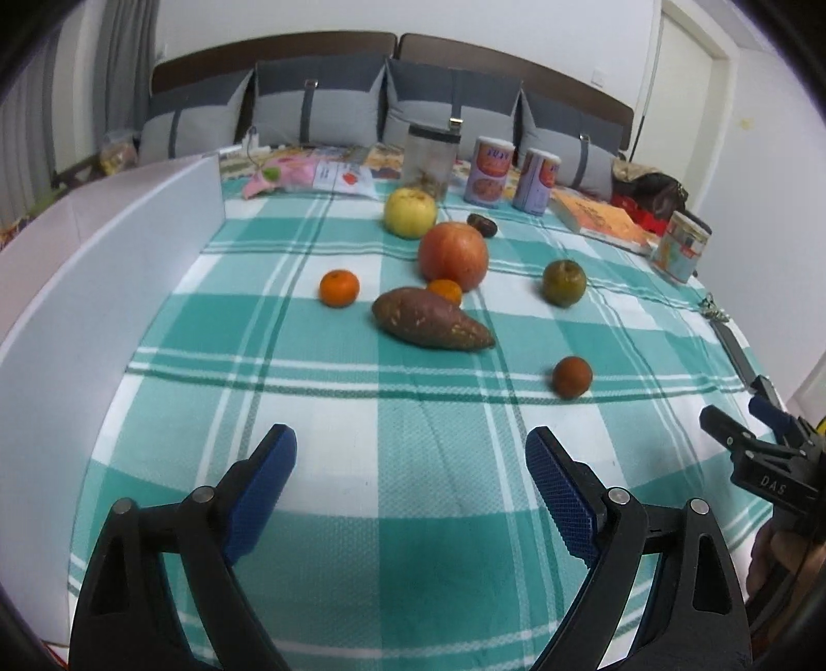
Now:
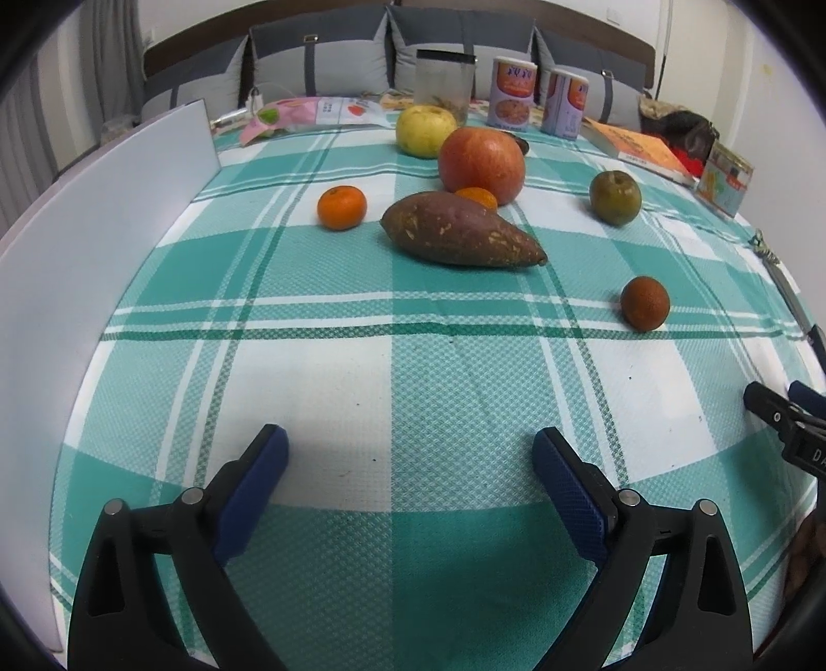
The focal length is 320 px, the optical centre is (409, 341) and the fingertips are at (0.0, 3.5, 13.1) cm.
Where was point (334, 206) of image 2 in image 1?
[334, 289]
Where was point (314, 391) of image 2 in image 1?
[320, 435]
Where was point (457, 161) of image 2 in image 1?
[433, 255]
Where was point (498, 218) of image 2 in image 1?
[461, 313]
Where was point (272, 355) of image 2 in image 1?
[288, 407]
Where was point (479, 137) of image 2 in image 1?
[453, 236]
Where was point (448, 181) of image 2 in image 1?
[424, 270]
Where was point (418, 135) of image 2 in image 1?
[403, 218]
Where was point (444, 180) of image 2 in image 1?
[421, 268]
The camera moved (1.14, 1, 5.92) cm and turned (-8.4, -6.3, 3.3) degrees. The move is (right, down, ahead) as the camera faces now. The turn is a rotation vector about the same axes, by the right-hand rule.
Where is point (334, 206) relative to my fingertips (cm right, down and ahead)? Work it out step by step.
Same point in image 1: (334, 289)
Lens distortion: too large to triangulate
Depth ~ 18.5 cm
Right of the camera ~ -4.7 cm
Down from the camera ~ -8.5 cm
From the fingertips = (right, down, depth) - fingertips = (-4.7, -8.5, 18.5) - (0.0, 3.5, 13.1) = (-4.7, -12.0, 5.4) cm
Between the fingers? no
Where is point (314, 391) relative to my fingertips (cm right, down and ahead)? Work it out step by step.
Same point in image 1: (320, 435)
Lens distortion: small
Without the rotation = (320, 435) rotated by (8.4, 6.3, -3.3) degrees = (363, 388)
Shift in x = 363 - 314 = 49 px
Pixels from centre = 363 - 409 = -46 px
Depth = (focal length * move right - pixels from centre * move ahead) / shift = (320 * 1.14 - (-46) * 5.92) / 49 = (364.8 - (-272.32)) / 49 = 637.12 / 49 = 13.0 cm
Right of the camera ~ -4.0 cm
Down from the camera ~ 2.1 cm
From the fingertips = (right, down, depth) - fingertips = (-4.0, 2.1, 13.0) - (0.0, 3.5, 13.1) = (-4.0, -1.4, -0.1) cm
Between the fingers? maybe
